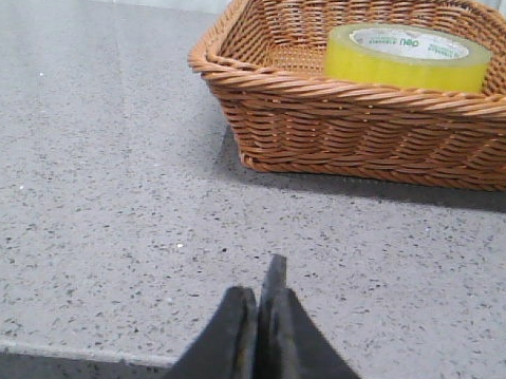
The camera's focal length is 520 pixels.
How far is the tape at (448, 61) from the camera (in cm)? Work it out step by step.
True span: about 10.3 cm
Opposite edges: (327, 48), (487, 64)
Apparent span = sqrt((487 - 327)^2 + (64 - 48)^2) = 161 px
Depth = focal length * true span / apparent span = 520 * 10.3 / 161 = 33.3 cm
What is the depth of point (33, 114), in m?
0.363
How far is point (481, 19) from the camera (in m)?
0.492
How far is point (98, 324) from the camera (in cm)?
19.6
